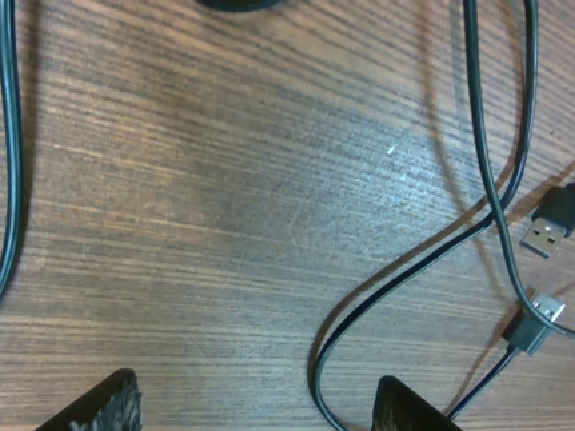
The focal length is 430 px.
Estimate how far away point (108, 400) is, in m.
0.08
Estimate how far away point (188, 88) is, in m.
0.11
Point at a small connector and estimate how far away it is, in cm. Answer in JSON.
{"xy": [562, 208], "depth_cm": 17.9}
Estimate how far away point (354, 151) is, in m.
0.14
